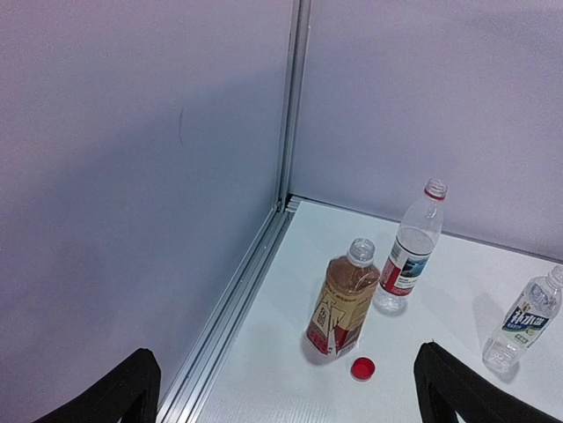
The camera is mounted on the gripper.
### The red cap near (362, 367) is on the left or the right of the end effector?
Right

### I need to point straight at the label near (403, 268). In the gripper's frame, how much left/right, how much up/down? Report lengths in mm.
179 millimetres right, 182 millimetres down

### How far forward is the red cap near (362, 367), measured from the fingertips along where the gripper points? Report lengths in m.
~0.194 metres

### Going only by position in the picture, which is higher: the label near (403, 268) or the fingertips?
The label near (403, 268)

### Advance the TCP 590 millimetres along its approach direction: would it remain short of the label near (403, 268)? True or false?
False

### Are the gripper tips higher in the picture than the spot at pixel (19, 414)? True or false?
True

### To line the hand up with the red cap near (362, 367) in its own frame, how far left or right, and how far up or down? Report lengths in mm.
111 millimetres right, 280 millimetres down

